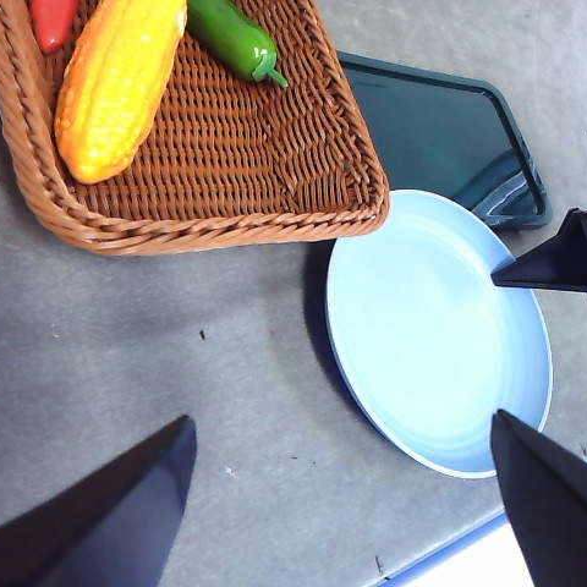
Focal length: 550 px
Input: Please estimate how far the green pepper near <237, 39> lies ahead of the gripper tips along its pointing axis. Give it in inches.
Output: 10.8 in.
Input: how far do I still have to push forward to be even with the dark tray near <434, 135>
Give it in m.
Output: 0.408 m.
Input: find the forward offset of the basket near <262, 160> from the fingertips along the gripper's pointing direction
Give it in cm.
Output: 26.1 cm.
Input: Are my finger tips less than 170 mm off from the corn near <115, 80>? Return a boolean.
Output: False
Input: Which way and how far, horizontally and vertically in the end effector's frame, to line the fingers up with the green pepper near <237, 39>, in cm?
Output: Left 6.8 cm, then up 9.8 cm.
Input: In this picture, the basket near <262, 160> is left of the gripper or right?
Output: Left.
